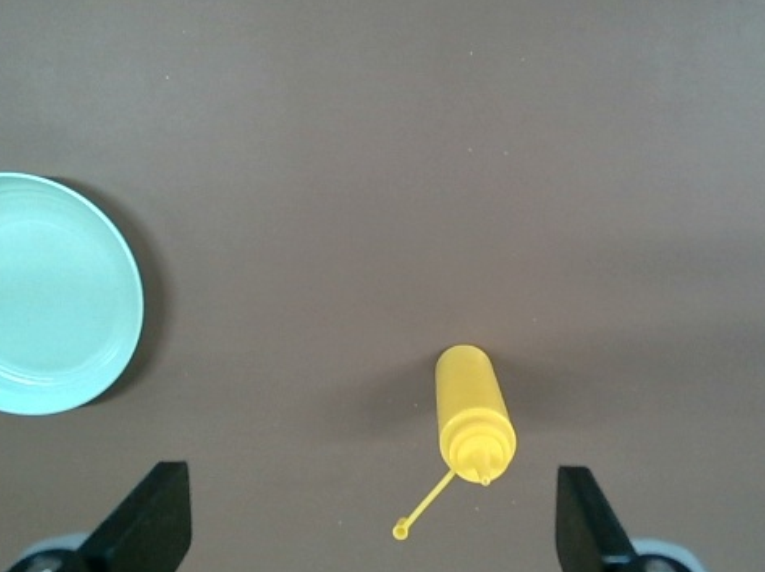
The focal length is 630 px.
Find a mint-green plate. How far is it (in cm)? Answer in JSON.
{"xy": [18, 277], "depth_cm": 51.0}
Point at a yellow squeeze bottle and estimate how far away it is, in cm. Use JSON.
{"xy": [474, 427], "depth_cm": 38.5}
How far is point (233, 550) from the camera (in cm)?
55.8
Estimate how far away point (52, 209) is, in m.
0.495
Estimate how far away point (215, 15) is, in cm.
47.9
